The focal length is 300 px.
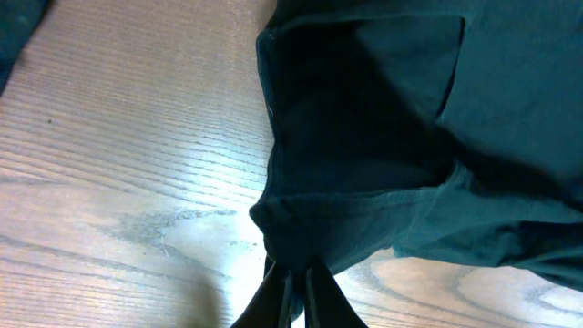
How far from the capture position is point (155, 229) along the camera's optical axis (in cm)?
26.0

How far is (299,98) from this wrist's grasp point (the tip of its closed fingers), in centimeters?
16.2

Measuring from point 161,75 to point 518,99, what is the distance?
0.293 meters

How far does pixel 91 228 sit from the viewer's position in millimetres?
256

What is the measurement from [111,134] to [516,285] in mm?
410

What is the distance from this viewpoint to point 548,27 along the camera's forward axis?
0.755 feet

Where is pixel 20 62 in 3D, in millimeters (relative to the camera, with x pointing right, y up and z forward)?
(-202, 75, 217)

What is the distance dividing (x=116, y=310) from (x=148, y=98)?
0.205 m

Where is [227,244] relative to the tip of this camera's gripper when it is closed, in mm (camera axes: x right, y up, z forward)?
(-60, -39, 173)

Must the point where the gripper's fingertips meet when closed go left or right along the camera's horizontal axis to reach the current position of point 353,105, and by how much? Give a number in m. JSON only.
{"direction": "right", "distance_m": 0.050}

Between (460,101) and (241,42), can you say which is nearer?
(241,42)

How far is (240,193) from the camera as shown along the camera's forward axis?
25.6cm

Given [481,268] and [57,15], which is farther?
[481,268]

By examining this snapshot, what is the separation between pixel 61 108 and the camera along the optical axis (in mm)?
227

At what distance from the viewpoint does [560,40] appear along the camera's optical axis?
0.233 meters

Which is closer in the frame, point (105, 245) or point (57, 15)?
point (57, 15)

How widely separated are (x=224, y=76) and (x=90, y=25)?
3.99 inches

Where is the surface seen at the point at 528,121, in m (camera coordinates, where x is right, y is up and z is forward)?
(0.204, 0.037, 0.254)

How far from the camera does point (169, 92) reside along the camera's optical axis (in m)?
0.230

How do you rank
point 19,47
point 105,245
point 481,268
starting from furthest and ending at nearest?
point 481,268 > point 105,245 > point 19,47

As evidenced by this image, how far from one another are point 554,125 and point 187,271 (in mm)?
353

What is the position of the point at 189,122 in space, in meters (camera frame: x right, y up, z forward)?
(-0.084, 0.034, 0.237)

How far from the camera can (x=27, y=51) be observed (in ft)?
0.705

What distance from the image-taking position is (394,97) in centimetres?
24.3

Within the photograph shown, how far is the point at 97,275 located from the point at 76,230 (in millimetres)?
47

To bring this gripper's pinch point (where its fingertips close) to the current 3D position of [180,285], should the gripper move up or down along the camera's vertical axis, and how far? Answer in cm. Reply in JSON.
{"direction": "down", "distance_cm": 8.0}

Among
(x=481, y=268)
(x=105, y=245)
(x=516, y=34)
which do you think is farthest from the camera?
(x=481, y=268)
